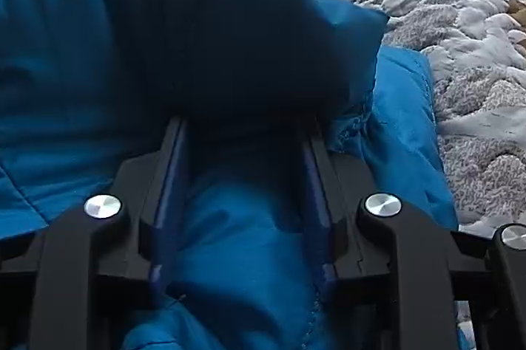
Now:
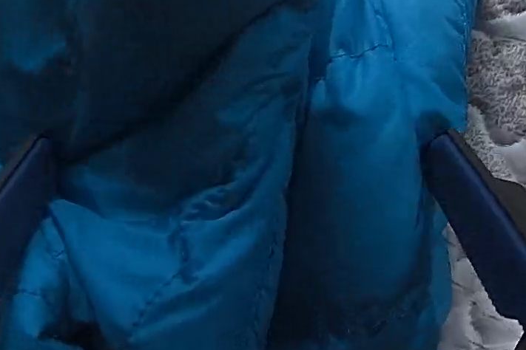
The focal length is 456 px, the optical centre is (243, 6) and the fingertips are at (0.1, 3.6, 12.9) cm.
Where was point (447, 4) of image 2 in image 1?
[424, 95]
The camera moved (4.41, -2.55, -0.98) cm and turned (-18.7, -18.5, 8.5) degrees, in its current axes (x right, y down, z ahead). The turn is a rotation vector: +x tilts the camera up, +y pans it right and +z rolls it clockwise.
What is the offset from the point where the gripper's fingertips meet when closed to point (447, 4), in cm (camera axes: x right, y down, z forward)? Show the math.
In image 1: (424, 95)
Lens distortion: noticeable, but triangulation still works here
Corrected for the turn = (424, 95) rotated by (18.7, 18.5, -8.5) degrees = (630, -100)
Shift in x = 630 - 447 = 183 px
Pixels from centre = 630 - 243 = 387 px
Depth = (focal length * move right - pixels from centre * move ahead) / shift = (456 * 4.41 - 387 * (-0.98)) / 183 = (2010.96 - (-379.26)) / 183 = 2390.22 / 183 = 13.1 cm
Right of the camera ~ 6.3 cm
Down from the camera ~ -0.1 cm
From the fingertips = (right, down, depth) - fingertips = (6.3, -0.1, 13.1) - (0.1, 3.6, 12.9) = (6.2, -3.7, 0.2) cm
Between the fingers? no
